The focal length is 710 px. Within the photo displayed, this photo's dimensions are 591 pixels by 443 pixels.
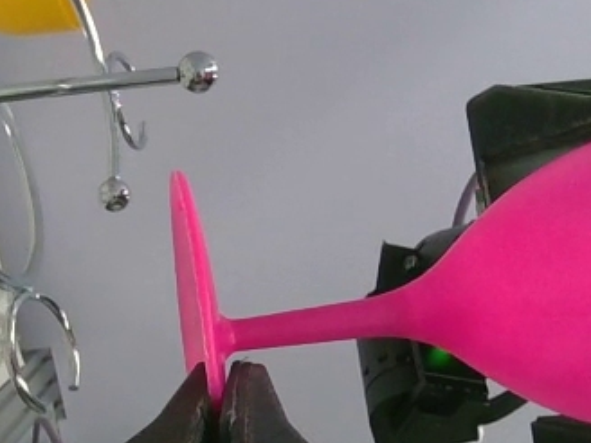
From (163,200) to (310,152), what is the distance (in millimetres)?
170

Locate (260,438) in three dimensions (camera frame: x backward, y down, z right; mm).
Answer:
(-96, 30, -5)

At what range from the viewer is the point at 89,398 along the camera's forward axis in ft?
2.694

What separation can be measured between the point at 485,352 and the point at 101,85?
0.155m

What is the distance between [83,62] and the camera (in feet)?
2.468

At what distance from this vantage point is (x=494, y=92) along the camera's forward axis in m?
0.231

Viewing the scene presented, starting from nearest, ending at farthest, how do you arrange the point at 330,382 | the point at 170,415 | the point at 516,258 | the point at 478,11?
the point at 170,415 → the point at 516,258 → the point at 478,11 → the point at 330,382

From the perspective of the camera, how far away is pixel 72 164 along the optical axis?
0.771 meters

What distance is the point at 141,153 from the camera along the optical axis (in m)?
0.768

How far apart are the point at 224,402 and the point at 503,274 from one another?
7.6 cm

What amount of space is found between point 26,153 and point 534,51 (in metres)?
0.544

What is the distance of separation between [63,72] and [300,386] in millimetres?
435

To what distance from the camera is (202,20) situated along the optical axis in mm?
744

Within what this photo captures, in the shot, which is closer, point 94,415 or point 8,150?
point 8,150

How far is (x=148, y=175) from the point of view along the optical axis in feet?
2.534

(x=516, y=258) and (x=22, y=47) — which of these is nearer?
(x=516, y=258)

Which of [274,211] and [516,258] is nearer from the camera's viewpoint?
[516,258]

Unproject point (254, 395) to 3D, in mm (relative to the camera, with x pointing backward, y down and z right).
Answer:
(-117, 29, -7)

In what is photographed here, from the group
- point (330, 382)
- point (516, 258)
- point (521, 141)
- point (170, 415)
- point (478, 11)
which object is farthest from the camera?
point (330, 382)

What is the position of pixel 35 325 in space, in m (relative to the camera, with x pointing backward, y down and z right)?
(-0.802, 0.121, -0.305)

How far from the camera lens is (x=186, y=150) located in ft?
2.516

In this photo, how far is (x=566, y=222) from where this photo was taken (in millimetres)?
161

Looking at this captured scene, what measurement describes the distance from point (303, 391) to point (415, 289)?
0.667 metres
